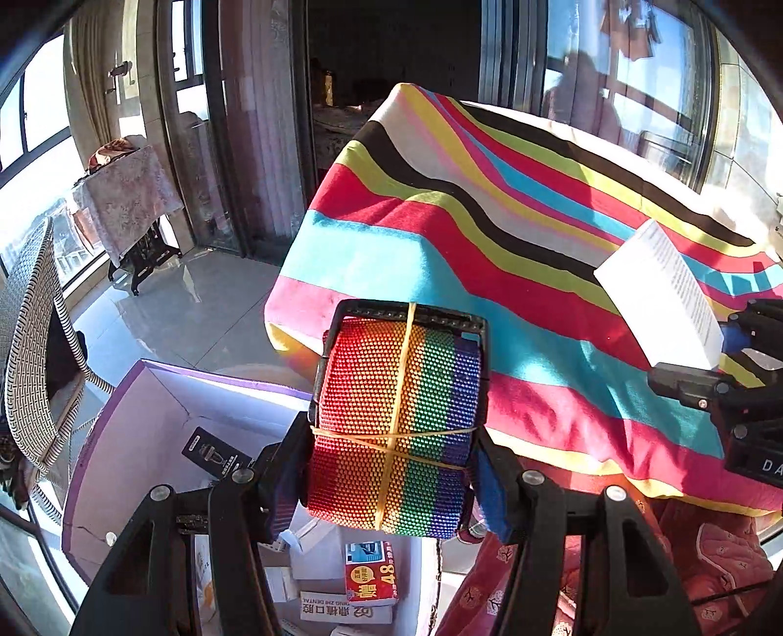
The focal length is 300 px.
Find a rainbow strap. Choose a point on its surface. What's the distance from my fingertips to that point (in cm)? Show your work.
Where the fingertips would meet: at (386, 417), depth ≈ 13.1 cm
Rainbow strap: at (425, 495), depth ≈ 8.6 cm
Forward = object depth − fingertip depth = 8.6 − 13.1 = -4.5 cm
Right of the fingertips ≈ 1.2 cm
Down from the fingertips ≈ 1.5 cm
Total distance = √(forward² + right² + down²) = √((-4.5)² + 1.2² + 1.5²) = 4.9 cm
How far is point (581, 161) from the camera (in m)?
0.429
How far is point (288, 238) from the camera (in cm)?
127.9
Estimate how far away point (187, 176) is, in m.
1.163
